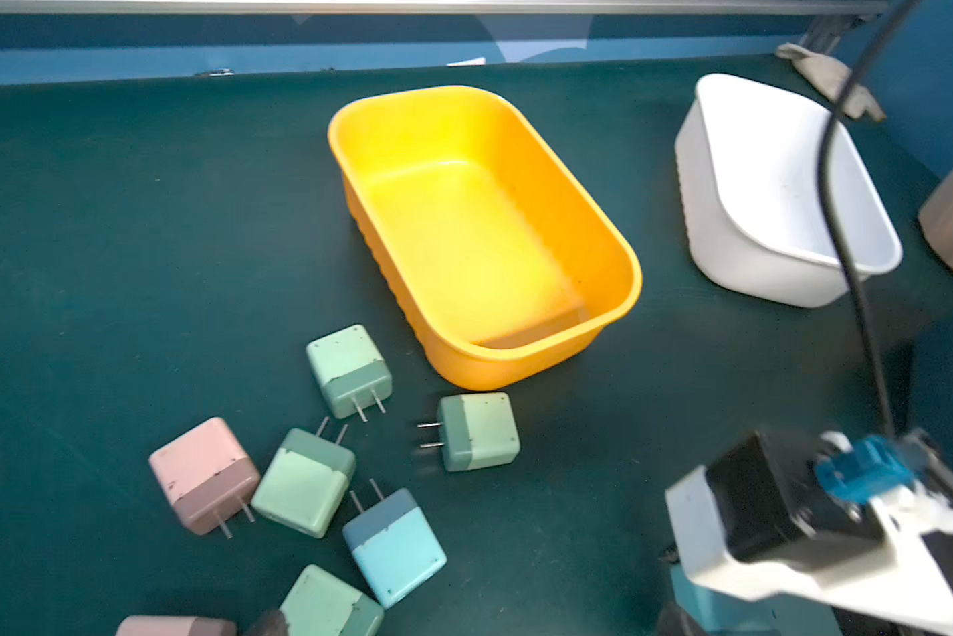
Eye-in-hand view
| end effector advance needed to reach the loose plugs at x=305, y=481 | 124 mm |
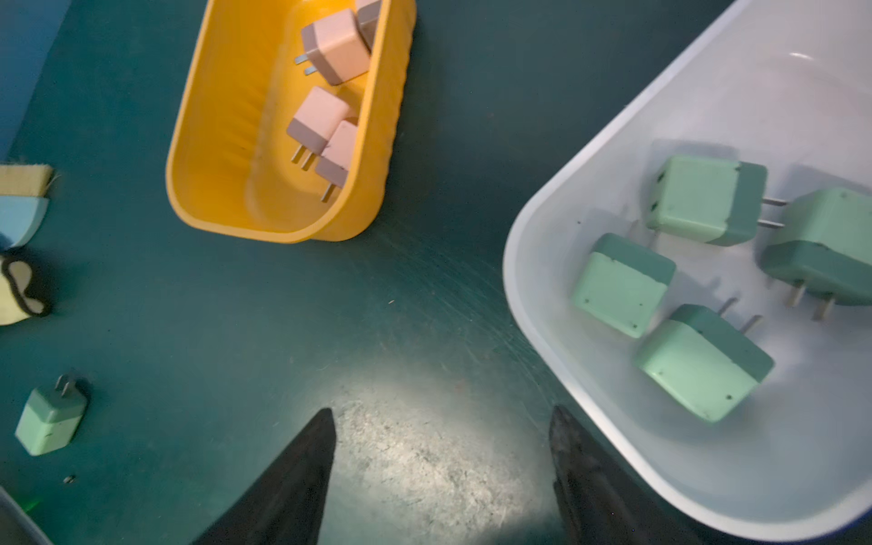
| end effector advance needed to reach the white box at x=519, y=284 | 76 mm |
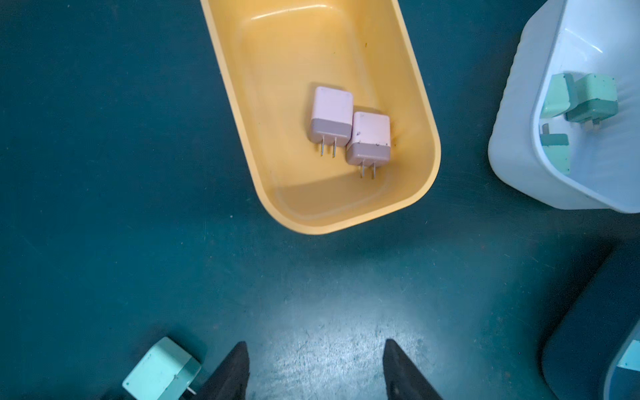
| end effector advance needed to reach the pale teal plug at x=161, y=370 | 53 mm |
